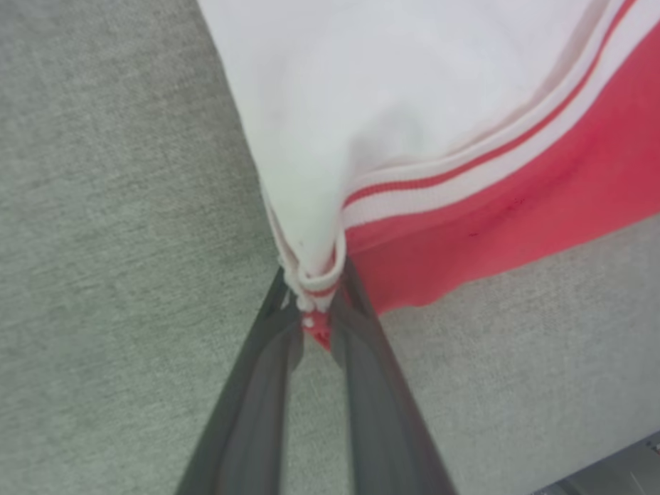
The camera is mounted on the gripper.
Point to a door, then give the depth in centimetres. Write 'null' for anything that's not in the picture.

null

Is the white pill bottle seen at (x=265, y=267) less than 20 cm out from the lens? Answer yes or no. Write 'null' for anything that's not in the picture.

null

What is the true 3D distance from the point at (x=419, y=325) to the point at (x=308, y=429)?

5.2 cm

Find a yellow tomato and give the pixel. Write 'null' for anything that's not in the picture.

null

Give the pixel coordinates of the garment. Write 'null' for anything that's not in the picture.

(x=482, y=100)

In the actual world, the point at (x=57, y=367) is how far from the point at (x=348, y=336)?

8.8 cm

